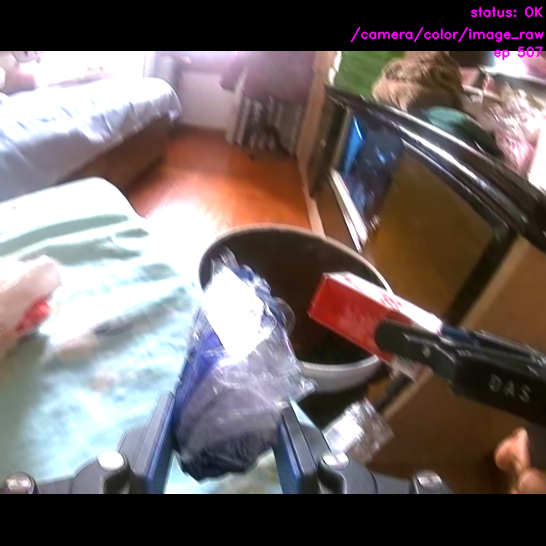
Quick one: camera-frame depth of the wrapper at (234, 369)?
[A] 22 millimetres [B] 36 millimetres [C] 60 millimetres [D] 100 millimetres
[D] 100 millimetres

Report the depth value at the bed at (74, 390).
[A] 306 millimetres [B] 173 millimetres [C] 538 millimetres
[B] 173 millimetres

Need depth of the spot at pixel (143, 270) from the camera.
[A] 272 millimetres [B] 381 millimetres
[A] 272 millimetres

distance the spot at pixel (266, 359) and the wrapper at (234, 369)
12 millimetres

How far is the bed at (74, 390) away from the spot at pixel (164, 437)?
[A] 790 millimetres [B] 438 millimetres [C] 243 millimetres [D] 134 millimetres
[D] 134 millimetres

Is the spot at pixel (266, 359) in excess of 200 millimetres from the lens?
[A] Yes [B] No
[B] No

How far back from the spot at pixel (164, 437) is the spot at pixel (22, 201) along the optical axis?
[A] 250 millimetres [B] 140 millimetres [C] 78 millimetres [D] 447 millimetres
[A] 250 millimetres

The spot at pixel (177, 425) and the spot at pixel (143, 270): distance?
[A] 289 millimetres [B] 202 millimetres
[B] 202 millimetres

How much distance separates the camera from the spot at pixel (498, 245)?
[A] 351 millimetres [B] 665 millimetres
[A] 351 millimetres

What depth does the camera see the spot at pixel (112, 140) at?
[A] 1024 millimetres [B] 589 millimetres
[A] 1024 millimetres

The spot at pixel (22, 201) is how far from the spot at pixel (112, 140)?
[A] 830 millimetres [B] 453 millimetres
[A] 830 millimetres

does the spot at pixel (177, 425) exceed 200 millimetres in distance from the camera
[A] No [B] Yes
[A] No

